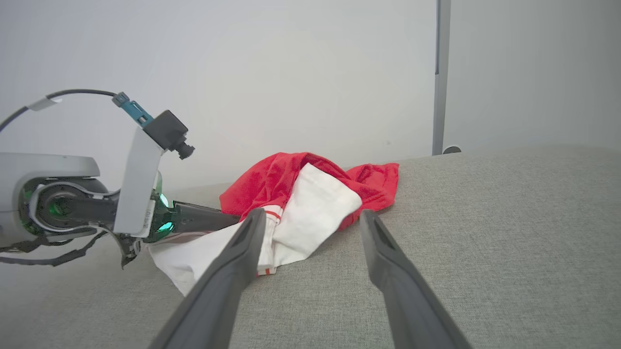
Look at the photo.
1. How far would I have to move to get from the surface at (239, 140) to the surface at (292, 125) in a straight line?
They're about 15.3cm apart.
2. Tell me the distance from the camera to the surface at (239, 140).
Depth: 63.6cm.
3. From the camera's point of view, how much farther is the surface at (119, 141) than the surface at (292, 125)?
About 9.4cm further away.
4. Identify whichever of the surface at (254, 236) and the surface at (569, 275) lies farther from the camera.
The surface at (569, 275) is more distant.
